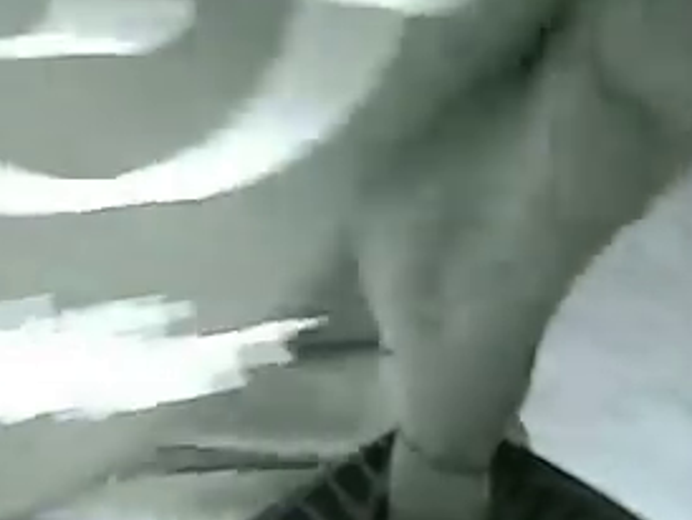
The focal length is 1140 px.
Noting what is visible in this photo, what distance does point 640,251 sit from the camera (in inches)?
8.04

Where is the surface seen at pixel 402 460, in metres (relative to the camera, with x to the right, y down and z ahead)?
(0.007, 0.024, 0.136)

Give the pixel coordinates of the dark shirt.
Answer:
(546, 107)

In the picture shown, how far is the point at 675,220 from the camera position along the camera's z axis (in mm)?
201

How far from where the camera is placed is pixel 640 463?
216mm

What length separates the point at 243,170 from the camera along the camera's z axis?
157mm

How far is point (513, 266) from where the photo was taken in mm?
146

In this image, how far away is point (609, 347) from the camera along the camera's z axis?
0.211 m

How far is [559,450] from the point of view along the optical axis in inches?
8.64

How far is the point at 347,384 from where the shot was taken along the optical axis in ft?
0.550
